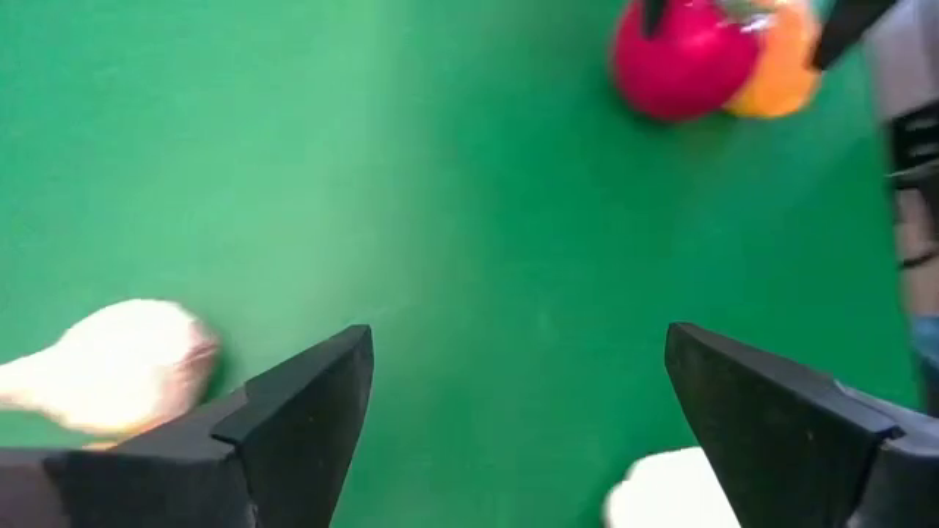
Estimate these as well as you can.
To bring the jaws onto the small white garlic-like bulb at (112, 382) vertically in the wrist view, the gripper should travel 2 centimeters down.
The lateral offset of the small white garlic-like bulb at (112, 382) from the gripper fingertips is 11 centimeters to the left.
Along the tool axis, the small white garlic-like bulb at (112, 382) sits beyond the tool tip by 2 centimeters.
